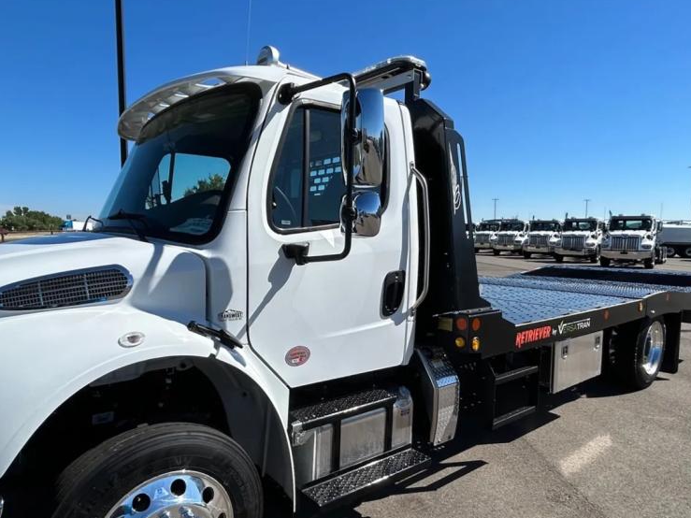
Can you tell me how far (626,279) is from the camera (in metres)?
7.61

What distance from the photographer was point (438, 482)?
12.5 ft

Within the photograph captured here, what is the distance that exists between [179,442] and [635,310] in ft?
16.0

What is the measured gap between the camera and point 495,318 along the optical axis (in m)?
3.67

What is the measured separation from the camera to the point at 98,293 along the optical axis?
7.38 feet

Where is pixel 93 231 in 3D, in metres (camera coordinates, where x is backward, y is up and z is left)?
(-3.13, 0.16, 1.49)

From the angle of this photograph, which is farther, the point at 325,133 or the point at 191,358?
the point at 325,133

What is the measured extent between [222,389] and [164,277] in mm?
705

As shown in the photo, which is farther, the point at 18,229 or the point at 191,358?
the point at 18,229

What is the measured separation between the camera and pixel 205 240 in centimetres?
253

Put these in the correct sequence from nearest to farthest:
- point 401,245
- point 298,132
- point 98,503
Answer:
point 98,503 → point 298,132 → point 401,245

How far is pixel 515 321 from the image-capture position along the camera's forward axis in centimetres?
411

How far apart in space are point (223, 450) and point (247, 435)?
53 cm

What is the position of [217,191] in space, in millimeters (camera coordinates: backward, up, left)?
(-2671, 335, 639)

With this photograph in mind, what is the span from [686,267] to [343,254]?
35.8 meters

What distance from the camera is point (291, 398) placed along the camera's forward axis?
9.89 ft

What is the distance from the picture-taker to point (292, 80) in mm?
2797

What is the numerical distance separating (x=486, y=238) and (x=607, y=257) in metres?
14.6

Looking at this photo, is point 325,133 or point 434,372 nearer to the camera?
point 325,133

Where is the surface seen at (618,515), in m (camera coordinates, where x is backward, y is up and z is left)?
(-3.39, -1.62, -1.72)

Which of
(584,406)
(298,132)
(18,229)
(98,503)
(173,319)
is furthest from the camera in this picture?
(18,229)

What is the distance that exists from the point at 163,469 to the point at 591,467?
131 inches

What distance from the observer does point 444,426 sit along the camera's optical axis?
3.53 m
